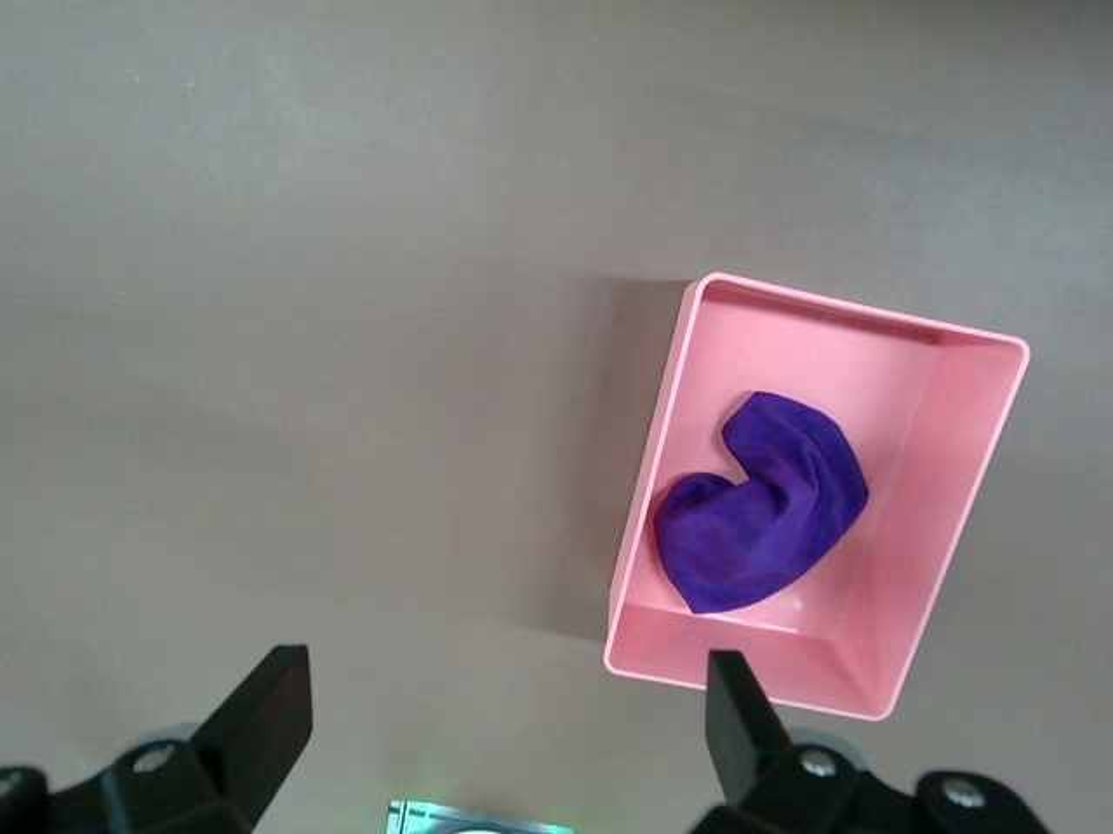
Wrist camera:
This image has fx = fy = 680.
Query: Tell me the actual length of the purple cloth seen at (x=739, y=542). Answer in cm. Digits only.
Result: 20.0
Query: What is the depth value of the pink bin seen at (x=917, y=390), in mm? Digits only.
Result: 579
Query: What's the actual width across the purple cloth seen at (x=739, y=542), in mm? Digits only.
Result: 116
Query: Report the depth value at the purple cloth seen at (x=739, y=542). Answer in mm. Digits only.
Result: 561
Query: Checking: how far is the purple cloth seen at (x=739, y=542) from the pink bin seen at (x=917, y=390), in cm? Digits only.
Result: 20.5
